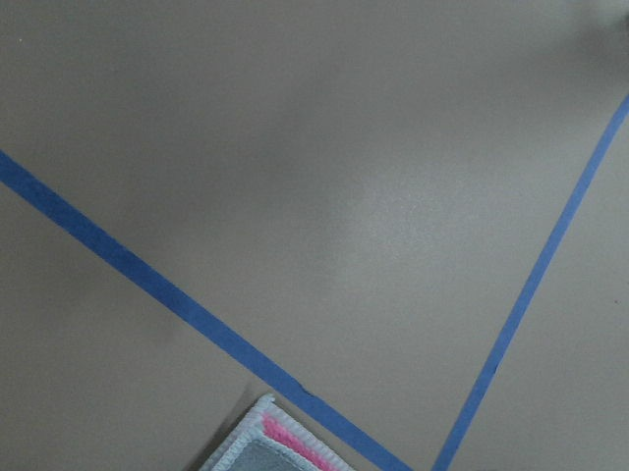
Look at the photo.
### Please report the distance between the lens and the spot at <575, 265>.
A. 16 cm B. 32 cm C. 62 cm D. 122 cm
B

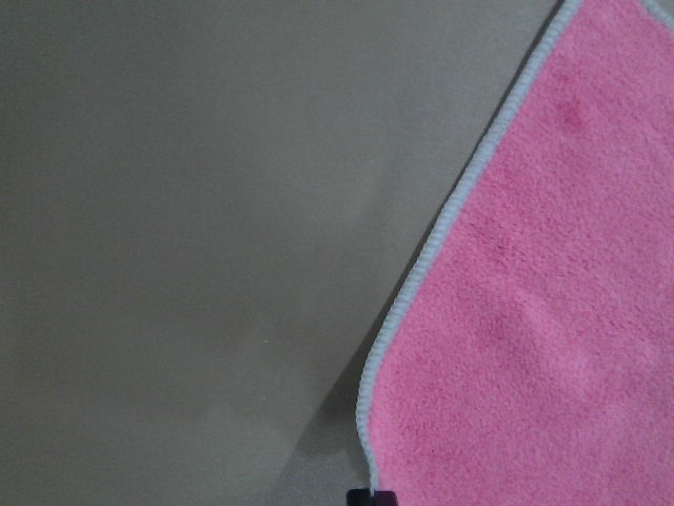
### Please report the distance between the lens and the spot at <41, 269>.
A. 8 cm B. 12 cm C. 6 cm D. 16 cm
D

